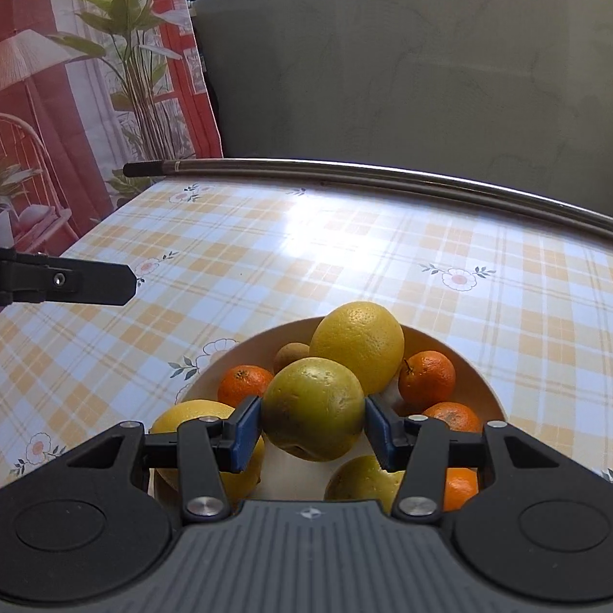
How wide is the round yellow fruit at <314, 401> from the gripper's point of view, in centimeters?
It measures about 3.6 centimeters.
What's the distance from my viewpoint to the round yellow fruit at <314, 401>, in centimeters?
Approximately 11.6 centimeters.
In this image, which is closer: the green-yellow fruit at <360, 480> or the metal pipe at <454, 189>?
That's the green-yellow fruit.
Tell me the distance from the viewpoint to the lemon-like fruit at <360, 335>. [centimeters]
The camera is 19.8 centimeters from the lemon-like fruit at <360, 335>.
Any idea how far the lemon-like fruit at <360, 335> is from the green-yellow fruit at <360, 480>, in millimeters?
Just about 80 millimeters.
